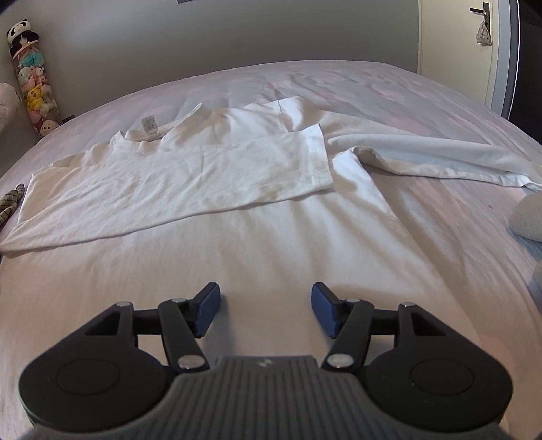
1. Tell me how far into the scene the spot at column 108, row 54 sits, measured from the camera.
109cm
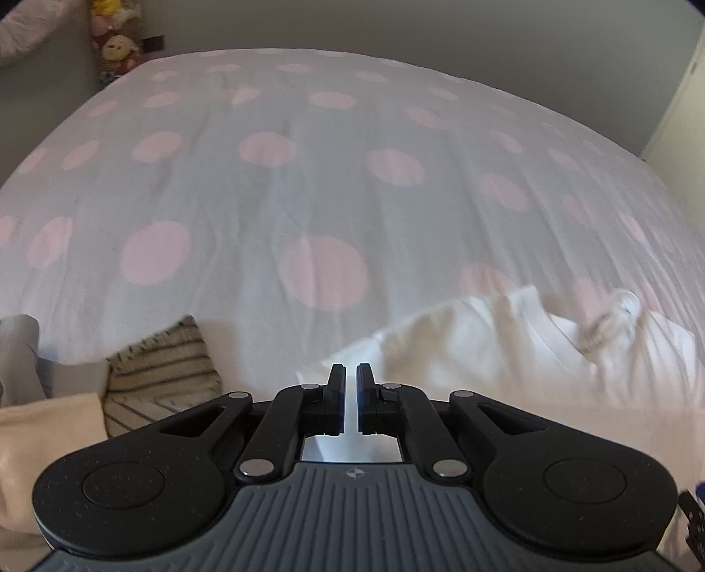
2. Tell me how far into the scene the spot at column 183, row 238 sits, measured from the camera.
25cm
